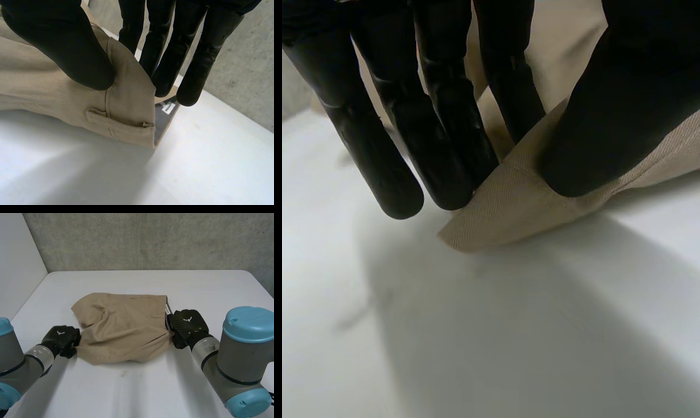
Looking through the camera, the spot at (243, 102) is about 61cm away.
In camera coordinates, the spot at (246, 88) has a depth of 59cm.
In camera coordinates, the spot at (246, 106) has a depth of 60cm.
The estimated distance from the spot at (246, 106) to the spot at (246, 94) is 4cm.
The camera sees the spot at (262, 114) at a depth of 58cm.
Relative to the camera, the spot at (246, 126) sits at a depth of 52cm.
